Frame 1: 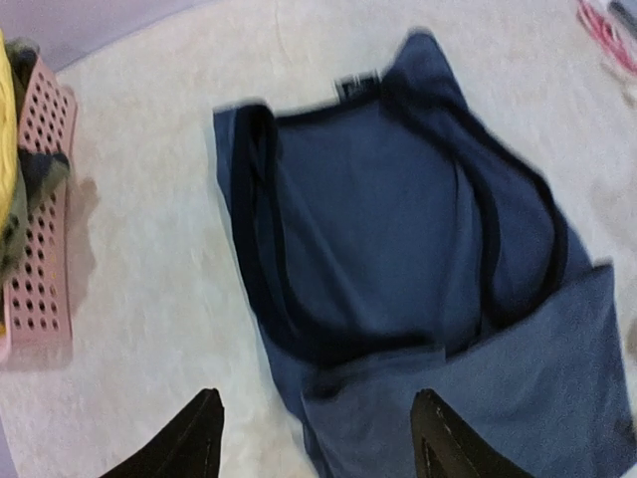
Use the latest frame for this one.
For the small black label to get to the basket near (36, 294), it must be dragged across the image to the left.
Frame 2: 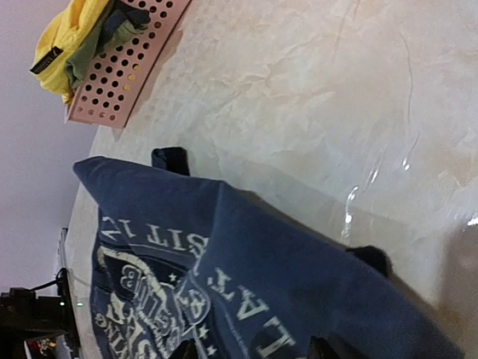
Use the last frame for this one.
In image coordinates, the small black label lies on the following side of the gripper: left.
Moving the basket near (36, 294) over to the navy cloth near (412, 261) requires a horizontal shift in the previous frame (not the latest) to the right.
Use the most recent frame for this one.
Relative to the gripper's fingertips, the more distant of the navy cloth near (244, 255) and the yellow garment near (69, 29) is the yellow garment.
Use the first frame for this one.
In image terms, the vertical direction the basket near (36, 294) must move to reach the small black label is up.
